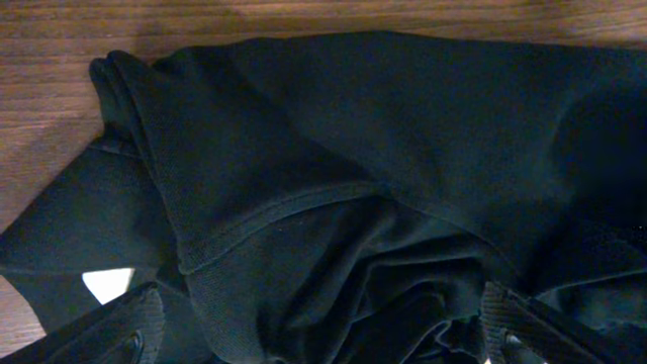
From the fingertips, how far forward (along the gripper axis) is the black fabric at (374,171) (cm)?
6.4 centimetres
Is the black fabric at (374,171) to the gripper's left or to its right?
right
